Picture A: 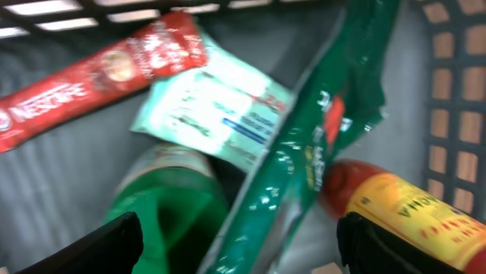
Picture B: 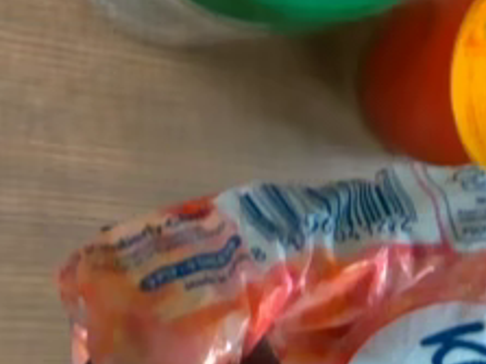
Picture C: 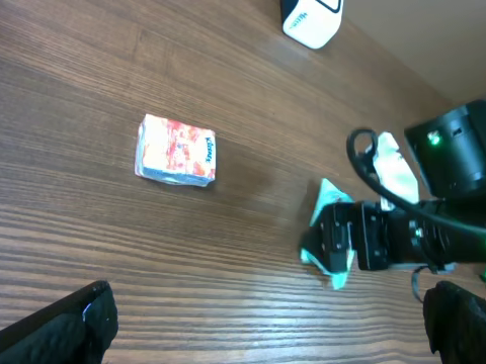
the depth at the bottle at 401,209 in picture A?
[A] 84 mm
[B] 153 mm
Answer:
B
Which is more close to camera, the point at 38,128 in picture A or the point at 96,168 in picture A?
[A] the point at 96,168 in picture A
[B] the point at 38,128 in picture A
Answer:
B
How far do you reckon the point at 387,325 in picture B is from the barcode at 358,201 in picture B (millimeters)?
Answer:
17 mm
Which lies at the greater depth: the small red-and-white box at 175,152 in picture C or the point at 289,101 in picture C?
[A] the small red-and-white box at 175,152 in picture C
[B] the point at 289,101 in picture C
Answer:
B
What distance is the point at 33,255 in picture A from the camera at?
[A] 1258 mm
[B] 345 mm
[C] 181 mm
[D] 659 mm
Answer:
C
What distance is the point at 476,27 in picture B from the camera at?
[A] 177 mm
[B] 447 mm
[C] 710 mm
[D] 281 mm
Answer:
A
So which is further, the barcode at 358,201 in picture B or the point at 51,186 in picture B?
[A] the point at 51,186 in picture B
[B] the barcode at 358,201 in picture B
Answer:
A
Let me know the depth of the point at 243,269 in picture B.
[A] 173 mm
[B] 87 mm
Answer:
B
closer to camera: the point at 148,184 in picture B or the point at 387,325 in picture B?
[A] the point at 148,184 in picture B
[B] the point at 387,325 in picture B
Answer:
B
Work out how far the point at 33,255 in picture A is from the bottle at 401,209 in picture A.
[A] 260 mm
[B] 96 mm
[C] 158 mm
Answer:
A
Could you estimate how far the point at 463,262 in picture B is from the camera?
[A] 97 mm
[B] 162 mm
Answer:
A
